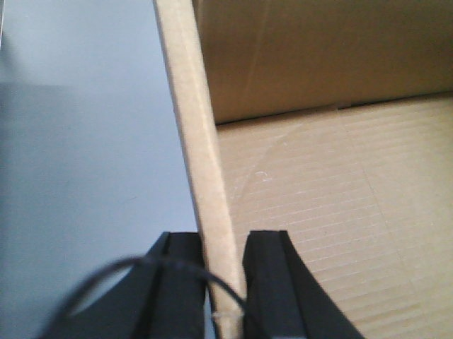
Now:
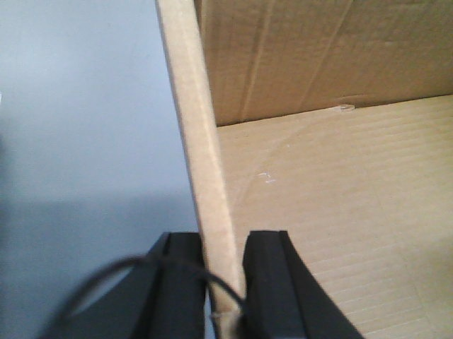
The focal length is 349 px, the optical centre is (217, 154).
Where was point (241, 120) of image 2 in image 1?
[238, 118]
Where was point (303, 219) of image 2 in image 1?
[300, 216]
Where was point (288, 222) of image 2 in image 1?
[285, 219]
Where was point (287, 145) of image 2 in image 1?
[284, 143]
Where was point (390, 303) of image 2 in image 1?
[387, 299]
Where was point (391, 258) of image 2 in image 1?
[388, 254]
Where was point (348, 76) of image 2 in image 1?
[344, 74]
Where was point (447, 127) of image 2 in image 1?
[443, 124]
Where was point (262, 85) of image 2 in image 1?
[259, 84]
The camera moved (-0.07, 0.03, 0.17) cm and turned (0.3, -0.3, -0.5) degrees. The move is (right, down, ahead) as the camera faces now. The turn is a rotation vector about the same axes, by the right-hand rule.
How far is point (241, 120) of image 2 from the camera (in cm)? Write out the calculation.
In image 1: (238, 118)
Lens distortion: small
Without the rotation = (238, 118) rotated by (-0.3, 0.3, 0.5) degrees = (240, 120)
Parallax in x = 240 - 241 = -1 px, too small to triangulate
Depth ≈ 33.2 cm
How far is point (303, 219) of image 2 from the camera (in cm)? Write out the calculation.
In image 1: (300, 216)
Lens distortion: small
Without the rotation = (300, 216) rotated by (-0.3, 0.3, 0.5) degrees = (301, 219)
Parallax in x = 301 - 303 = -2 px, too small to triangulate
Depth ≈ 30.0 cm
